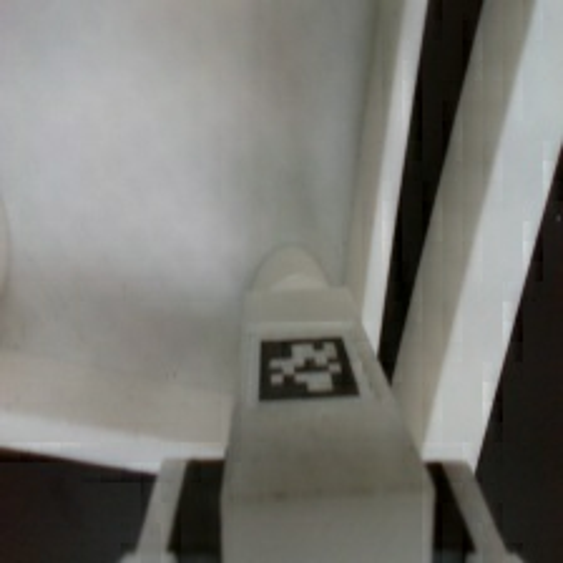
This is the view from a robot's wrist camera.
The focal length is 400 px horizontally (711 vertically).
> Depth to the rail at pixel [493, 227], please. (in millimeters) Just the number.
122
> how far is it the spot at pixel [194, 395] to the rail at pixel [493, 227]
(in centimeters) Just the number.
10.5
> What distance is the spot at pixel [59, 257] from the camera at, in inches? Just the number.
5.4
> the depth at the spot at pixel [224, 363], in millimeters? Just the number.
148
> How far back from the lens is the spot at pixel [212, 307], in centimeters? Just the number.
14.5
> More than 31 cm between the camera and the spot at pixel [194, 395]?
no
